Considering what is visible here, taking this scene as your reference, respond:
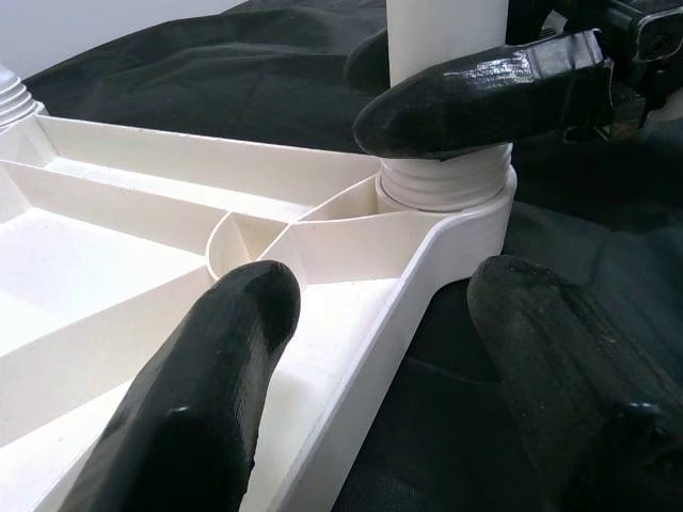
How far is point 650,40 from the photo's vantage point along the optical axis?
112mm

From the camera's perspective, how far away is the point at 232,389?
0.060m

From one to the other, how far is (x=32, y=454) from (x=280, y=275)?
121mm

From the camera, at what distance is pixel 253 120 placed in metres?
0.295

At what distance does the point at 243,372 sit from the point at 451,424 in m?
0.091

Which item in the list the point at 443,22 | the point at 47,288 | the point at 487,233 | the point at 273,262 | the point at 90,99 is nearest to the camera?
the point at 273,262

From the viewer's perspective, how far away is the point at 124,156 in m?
0.276

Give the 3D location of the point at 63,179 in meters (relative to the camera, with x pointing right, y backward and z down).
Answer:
(-0.154, -0.238, -0.043)

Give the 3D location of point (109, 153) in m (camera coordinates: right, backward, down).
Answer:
(-0.153, -0.283, -0.068)

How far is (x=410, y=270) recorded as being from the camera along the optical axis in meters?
0.133

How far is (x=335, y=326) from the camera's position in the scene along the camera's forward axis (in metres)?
0.160

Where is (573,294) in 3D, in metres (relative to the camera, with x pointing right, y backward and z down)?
(0.037, -0.070, 0.006)

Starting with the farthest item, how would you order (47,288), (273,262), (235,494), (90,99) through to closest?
(90,99)
(47,288)
(273,262)
(235,494)

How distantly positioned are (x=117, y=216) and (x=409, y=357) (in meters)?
0.171

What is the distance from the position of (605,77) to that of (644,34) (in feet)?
0.049

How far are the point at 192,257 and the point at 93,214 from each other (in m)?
0.077

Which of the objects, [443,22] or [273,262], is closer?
[273,262]

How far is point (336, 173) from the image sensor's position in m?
0.198

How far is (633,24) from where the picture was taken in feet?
0.367

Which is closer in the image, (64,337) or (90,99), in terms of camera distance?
(64,337)

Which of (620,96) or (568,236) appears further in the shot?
(568,236)

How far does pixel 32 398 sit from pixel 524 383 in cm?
15.6

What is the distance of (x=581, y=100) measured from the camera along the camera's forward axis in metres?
0.113
